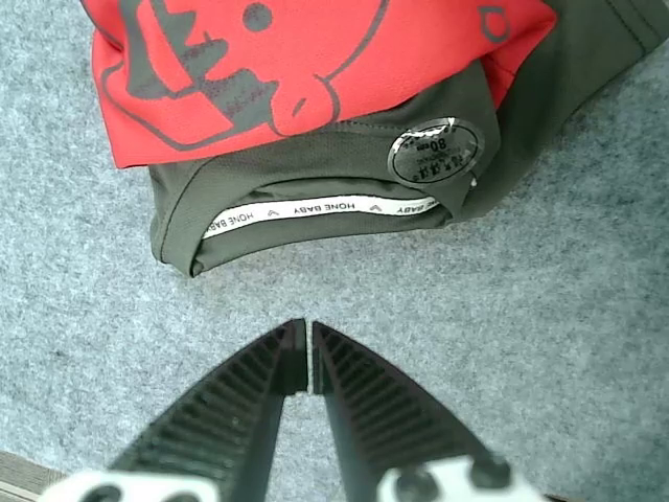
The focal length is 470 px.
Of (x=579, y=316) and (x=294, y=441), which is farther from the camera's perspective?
(x=294, y=441)

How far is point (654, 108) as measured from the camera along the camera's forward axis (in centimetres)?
20.4

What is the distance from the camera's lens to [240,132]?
0.177 metres

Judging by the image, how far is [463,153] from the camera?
182 mm

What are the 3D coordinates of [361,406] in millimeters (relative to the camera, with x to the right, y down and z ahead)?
(6, 31, 97)

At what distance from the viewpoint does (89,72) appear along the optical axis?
233mm

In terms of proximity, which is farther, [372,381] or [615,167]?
[615,167]

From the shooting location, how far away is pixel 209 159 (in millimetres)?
193

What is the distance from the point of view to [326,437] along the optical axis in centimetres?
25.8

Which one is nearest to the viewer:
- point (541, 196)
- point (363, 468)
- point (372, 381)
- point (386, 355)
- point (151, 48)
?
point (363, 468)

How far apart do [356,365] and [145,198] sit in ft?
0.571

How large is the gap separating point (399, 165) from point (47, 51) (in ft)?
0.607

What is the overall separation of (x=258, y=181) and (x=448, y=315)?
4.53 inches

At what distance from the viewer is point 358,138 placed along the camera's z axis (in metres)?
0.188

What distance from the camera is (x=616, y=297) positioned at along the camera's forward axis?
22.3cm

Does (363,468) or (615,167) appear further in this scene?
(615,167)

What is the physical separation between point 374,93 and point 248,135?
0.163ft

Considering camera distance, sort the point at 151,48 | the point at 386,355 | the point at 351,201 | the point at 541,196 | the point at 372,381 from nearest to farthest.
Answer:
the point at 372,381
the point at 151,48
the point at 351,201
the point at 541,196
the point at 386,355

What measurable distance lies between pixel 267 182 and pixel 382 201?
0.157 feet

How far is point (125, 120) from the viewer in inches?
7.45

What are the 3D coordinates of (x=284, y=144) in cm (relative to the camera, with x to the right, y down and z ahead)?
(-1.9, -4.3, 18.9)

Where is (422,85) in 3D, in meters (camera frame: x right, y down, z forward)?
(0.030, -0.056, 0.157)

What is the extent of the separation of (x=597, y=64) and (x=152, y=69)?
17.3cm
